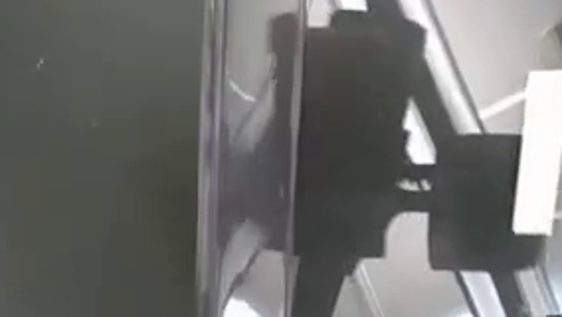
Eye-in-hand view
The scene depth at the surface at 228,145 is 15.5 cm.
The scene depth at the surface at 291,30 is 15.1 cm.
The scene depth at the surface at 224,181 is 15.6 cm.
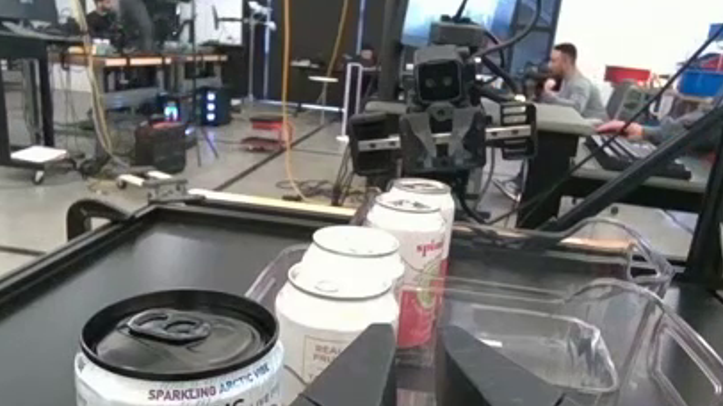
The scene depth at the surface at 61,11 is 395.1 cm.
The scene depth at the surface at 77,11 is 391.8 cm.
The scene depth at the surface at 686,27 is 355.7 cm.
